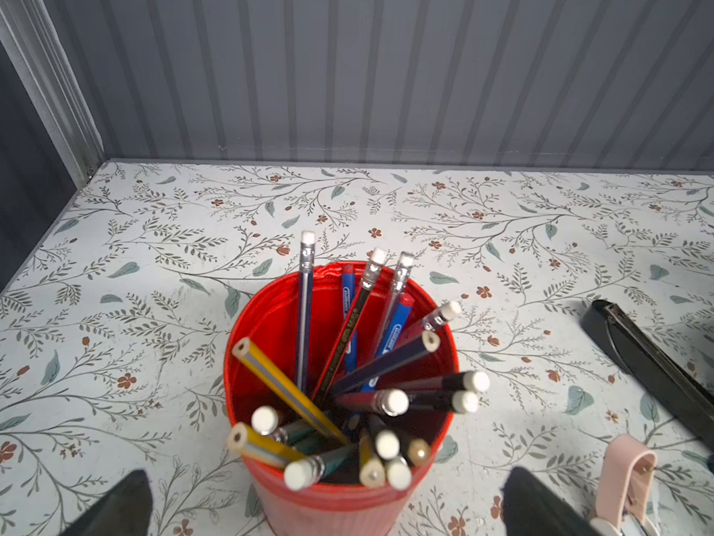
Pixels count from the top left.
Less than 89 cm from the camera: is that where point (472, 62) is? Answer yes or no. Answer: yes
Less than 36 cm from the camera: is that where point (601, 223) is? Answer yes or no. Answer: no
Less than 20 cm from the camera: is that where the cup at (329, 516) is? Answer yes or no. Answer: yes
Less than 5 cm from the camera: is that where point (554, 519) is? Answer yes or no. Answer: no
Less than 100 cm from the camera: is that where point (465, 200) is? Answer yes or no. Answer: yes
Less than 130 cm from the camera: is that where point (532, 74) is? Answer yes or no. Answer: yes
